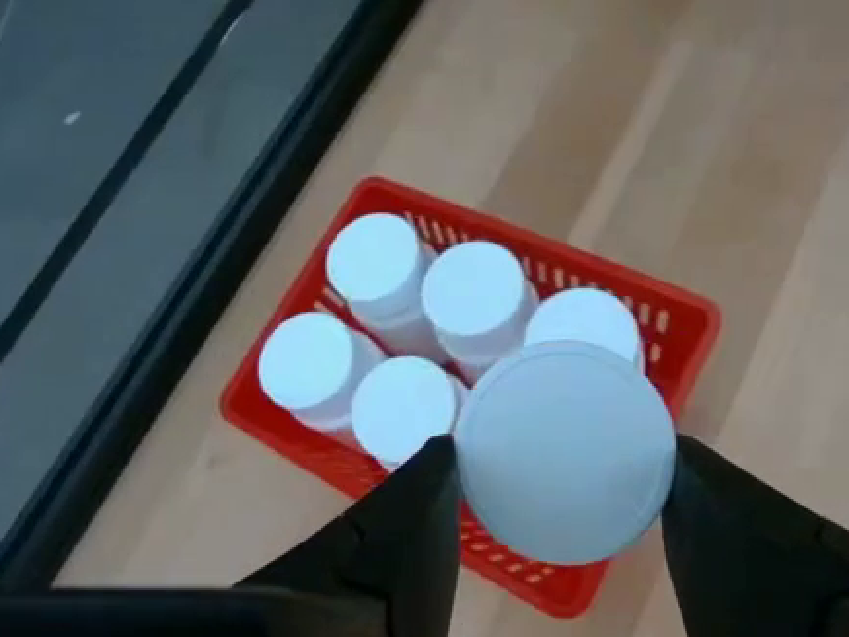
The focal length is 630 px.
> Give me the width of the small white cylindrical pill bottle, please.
about 0.03 m
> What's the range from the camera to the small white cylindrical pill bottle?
about 0.10 m
